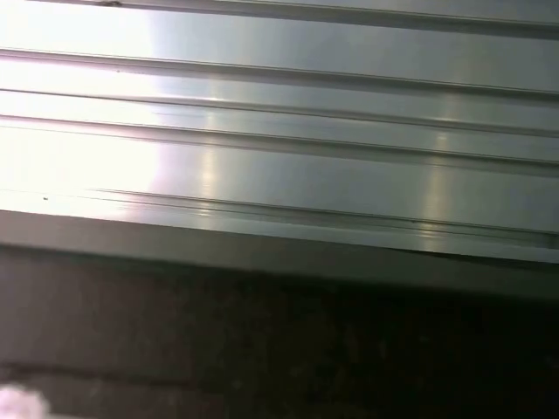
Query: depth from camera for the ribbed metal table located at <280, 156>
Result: Along the camera's viewing axis, the ribbed metal table located at <280, 156> is 204 mm out.
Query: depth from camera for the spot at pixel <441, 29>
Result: Along the camera's viewing axis, the spot at pixel <441, 29> is 194 mm out.
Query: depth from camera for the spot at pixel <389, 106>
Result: Along the camera's viewing axis, the spot at pixel <389, 106> is 194 mm out.
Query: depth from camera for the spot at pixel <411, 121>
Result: Along the camera's viewing axis, the spot at pixel <411, 121> is 195 mm out.
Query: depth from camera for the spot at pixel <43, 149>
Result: Along the camera's viewing axis, the spot at pixel <43, 149> is 211 mm out.
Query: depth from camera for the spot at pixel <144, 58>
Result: Along the camera's viewing axis, the spot at pixel <144, 58> is 201 mm out.
